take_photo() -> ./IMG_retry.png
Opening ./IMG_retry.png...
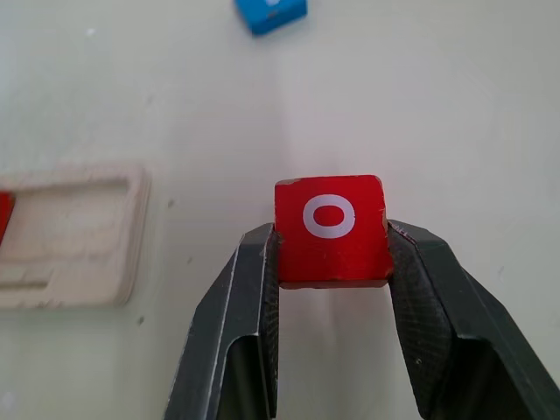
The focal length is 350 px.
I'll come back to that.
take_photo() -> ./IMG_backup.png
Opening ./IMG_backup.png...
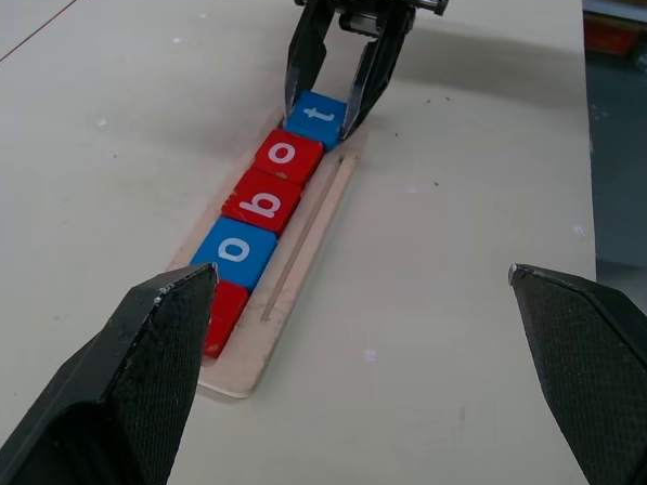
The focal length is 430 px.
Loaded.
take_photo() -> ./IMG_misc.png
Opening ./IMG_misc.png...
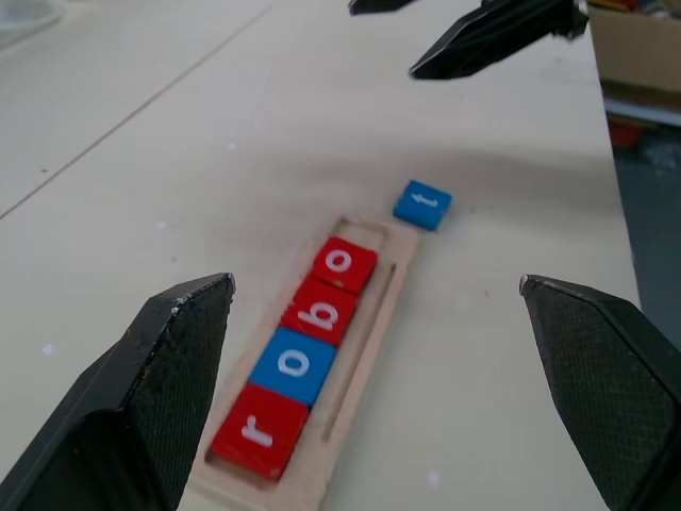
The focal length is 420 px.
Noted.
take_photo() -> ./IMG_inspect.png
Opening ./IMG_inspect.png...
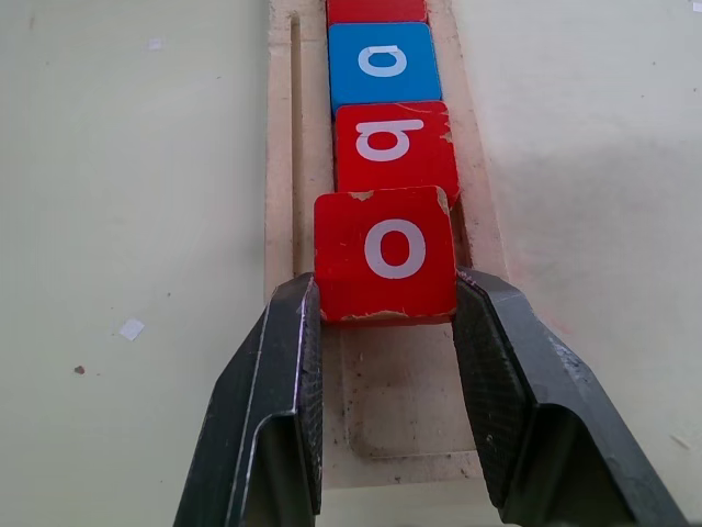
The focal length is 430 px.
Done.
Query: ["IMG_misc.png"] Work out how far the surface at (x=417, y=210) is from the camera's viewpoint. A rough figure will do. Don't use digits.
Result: Two hundred fifty-nine millimetres
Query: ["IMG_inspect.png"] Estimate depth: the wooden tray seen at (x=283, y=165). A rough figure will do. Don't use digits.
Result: One hundred seventeen millimetres
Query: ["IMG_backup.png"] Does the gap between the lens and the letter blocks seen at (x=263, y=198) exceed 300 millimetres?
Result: No
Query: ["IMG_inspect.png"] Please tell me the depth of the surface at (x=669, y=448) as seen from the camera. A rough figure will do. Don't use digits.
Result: Ninety-three millimetres
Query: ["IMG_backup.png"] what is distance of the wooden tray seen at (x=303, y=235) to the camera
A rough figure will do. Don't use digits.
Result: Two hundred six millimetres
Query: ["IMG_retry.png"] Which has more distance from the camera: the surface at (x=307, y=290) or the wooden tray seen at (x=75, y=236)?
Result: The wooden tray seen at (x=75, y=236)
